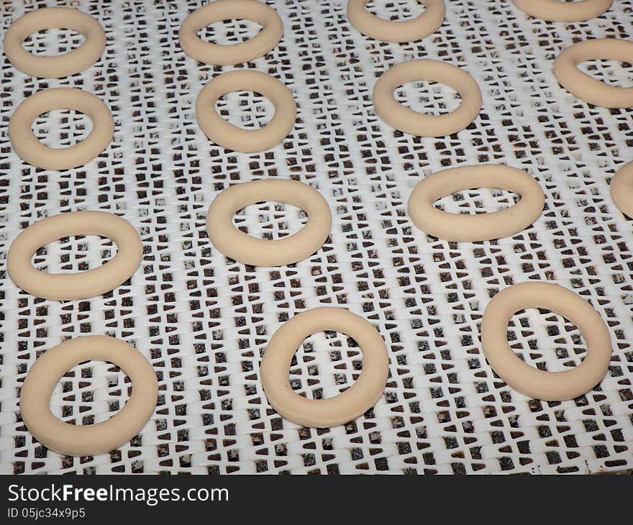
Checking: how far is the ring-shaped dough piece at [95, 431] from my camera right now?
Roughly 20.1 inches
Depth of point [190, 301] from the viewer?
Roughly 22.1 inches
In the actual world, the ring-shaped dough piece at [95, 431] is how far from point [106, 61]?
Roughly 9.9 inches
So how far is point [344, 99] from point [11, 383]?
Roughly 9.9 inches
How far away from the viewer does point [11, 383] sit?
Roughly 21.0 inches
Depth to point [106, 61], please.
Roughly 26.0 inches
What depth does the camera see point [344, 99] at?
Roughly 25.3 inches
